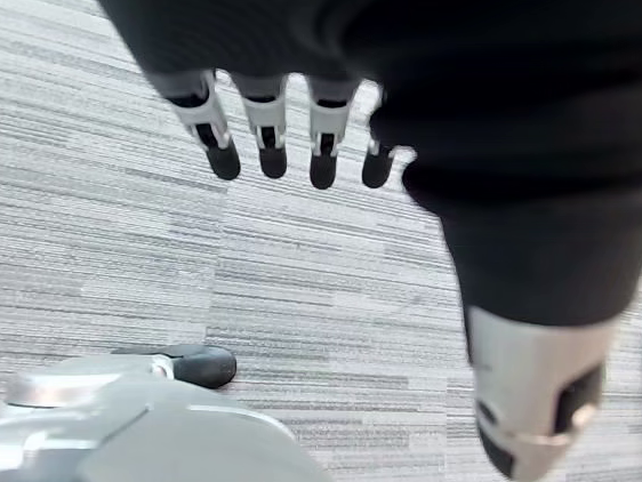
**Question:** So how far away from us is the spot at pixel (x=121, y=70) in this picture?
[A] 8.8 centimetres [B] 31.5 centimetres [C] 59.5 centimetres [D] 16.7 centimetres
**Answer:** [C]

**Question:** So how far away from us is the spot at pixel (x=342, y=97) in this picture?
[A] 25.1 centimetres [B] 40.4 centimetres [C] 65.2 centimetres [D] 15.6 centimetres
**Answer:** [D]

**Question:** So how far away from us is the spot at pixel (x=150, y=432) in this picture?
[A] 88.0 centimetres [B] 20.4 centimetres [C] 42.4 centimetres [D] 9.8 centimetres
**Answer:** [B]

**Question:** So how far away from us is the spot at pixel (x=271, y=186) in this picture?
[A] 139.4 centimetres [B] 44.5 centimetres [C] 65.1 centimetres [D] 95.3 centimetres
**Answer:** [C]

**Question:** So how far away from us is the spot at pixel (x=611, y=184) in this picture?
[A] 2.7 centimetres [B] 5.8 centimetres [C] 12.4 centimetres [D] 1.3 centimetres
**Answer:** [B]

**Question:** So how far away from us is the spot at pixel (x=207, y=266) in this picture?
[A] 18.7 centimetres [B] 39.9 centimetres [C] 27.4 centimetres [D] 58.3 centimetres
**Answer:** [D]

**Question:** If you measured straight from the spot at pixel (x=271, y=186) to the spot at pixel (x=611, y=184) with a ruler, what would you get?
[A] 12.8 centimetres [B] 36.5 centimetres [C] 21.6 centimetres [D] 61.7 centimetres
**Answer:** [D]

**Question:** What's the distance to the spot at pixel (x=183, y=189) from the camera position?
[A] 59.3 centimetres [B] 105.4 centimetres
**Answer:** [A]

